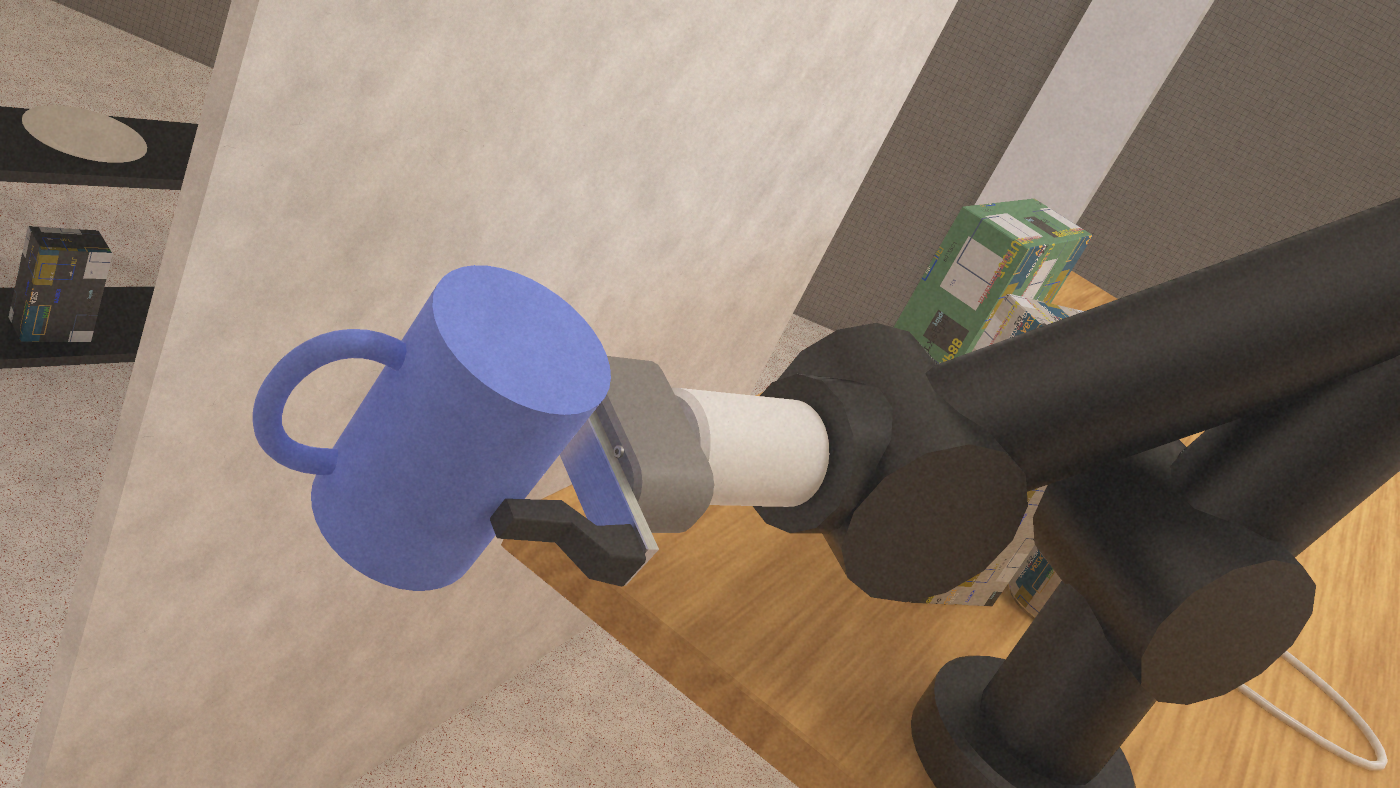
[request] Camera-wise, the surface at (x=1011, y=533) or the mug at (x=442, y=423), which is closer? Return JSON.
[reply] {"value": "mug at (x=442, y=423)"}
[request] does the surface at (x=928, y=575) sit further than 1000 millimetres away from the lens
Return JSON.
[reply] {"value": false}
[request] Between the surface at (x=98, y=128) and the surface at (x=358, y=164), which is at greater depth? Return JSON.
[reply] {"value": "surface at (x=98, y=128)"}
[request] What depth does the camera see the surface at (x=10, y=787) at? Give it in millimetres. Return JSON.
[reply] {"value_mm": 1407}
